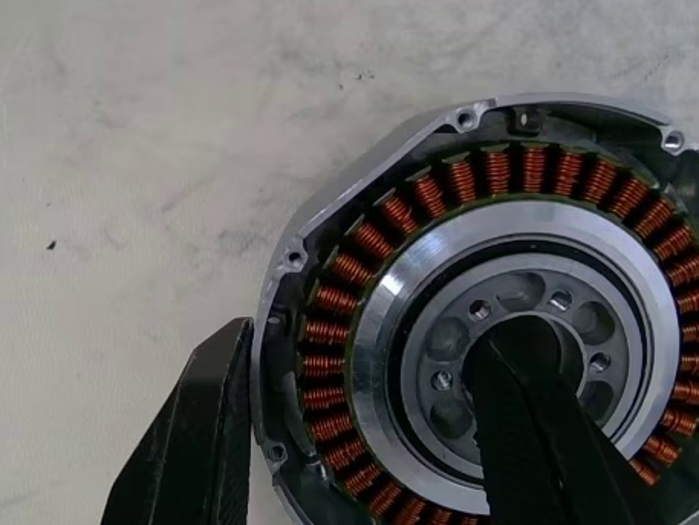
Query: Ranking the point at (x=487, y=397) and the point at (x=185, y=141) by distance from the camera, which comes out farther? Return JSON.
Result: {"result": "point at (x=185, y=141)"}
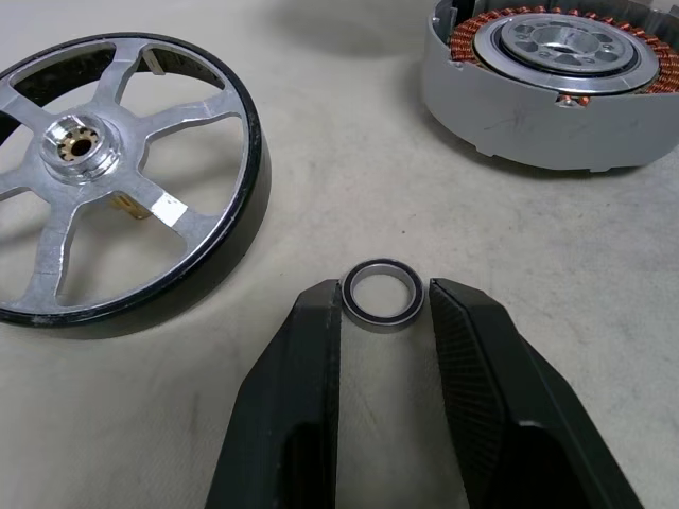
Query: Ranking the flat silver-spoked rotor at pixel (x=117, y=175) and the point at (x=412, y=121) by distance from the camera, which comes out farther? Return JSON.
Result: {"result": "point at (x=412, y=121)"}
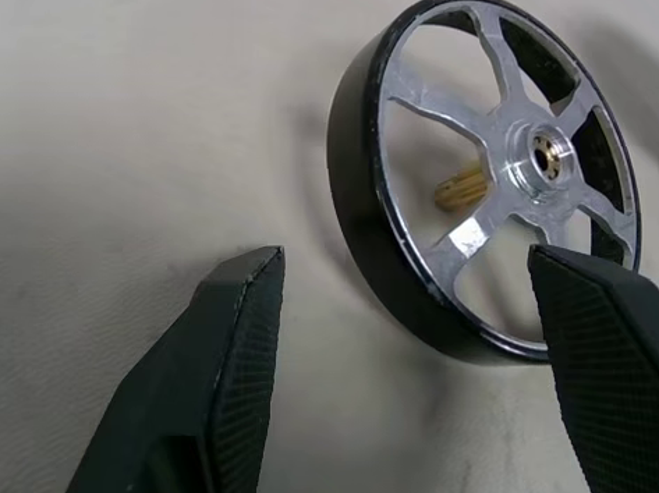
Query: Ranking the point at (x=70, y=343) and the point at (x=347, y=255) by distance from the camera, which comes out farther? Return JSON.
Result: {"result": "point at (x=347, y=255)"}
